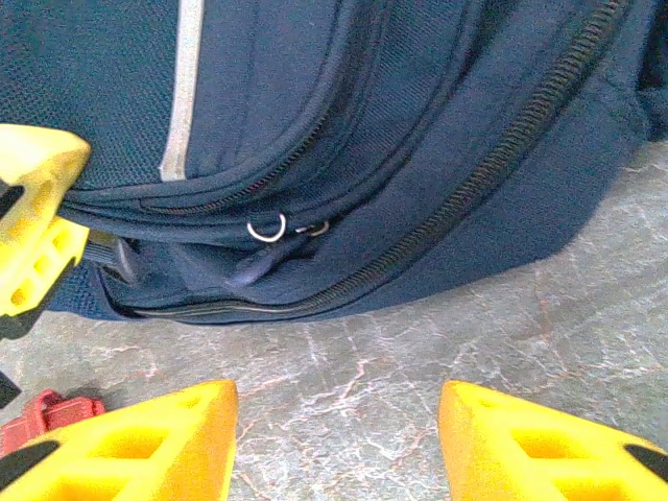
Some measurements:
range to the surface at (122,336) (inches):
10.4
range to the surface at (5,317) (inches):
5.5
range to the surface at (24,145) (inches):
5.1
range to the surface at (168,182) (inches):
5.2
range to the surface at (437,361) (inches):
6.7
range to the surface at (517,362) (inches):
6.1
